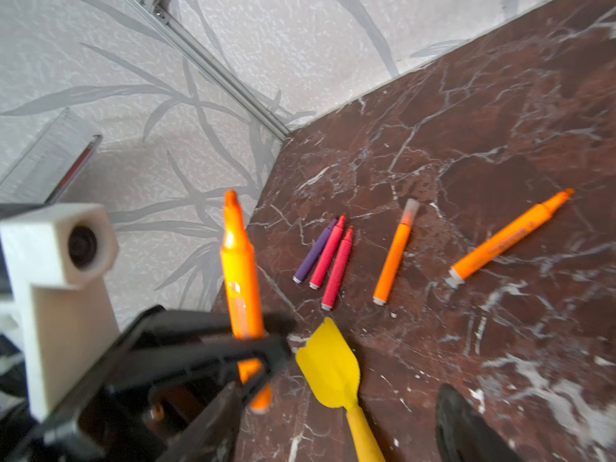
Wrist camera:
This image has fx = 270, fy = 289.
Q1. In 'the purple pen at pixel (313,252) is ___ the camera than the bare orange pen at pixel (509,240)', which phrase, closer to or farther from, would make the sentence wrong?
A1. closer to

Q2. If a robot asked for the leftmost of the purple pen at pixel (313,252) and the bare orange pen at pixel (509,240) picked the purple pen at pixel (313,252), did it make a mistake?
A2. no

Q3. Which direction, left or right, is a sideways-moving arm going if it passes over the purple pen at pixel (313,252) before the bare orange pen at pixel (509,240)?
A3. right

